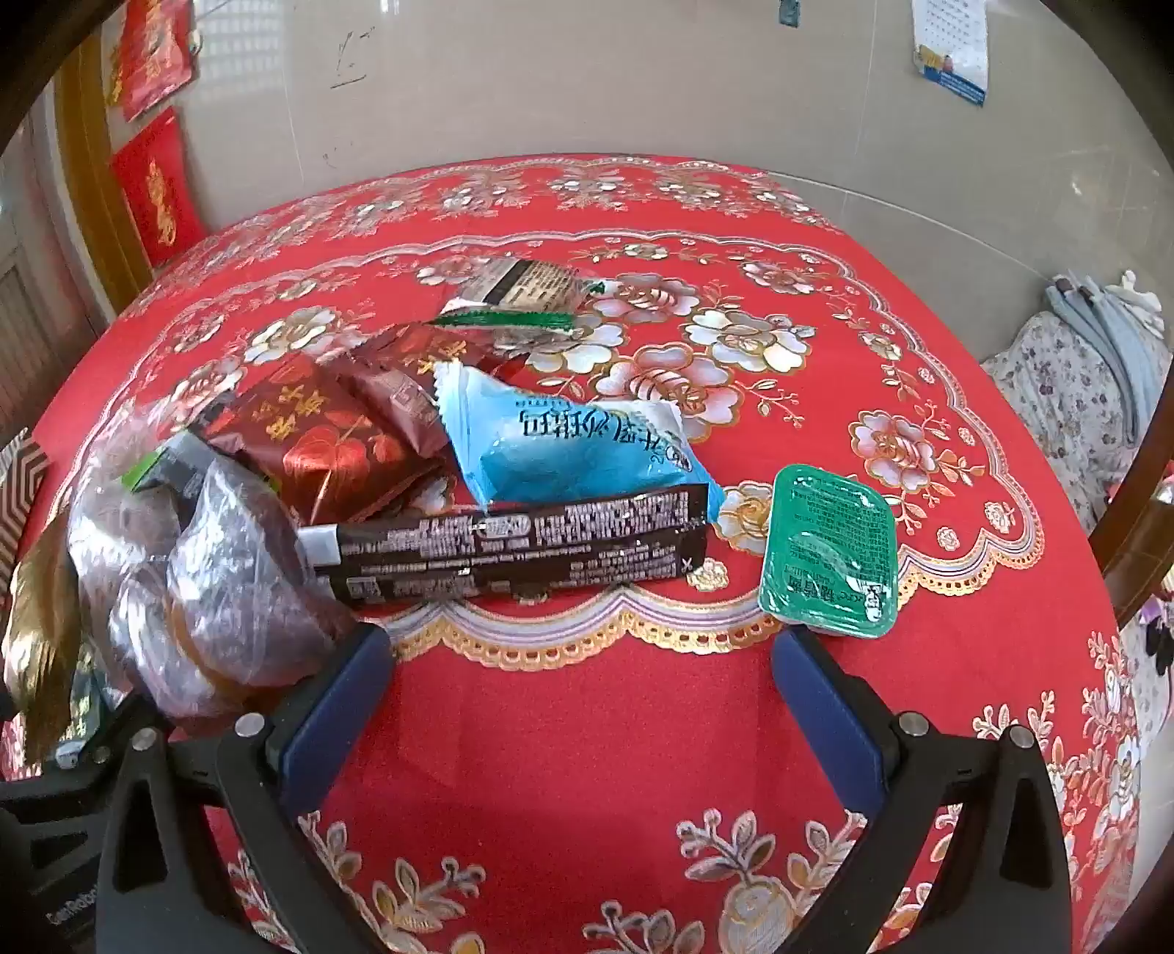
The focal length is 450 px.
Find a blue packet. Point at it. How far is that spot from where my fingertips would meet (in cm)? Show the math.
Where the fingertips would meet: pixel (585, 620), depth ≈ 12.9 cm
Blue packet: pixel (523, 448), depth ≈ 10.7 cm
Ahead = object depth - fingertip depth = 10.7 - 12.9 = -2.2 cm
Right of the fingertips ≈ -1.5 cm
Down from the fingertips ≈ -4.8 cm
Straight-line distance = √(ahead² + right² + down²) = √((-2.2)² + (-1.5)² + (-4.8)²) = 5.5 cm
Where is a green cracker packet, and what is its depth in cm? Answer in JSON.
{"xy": [829, 568], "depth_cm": 10.8}
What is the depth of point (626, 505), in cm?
11.6
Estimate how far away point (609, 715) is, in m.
0.104
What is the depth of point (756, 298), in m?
0.223
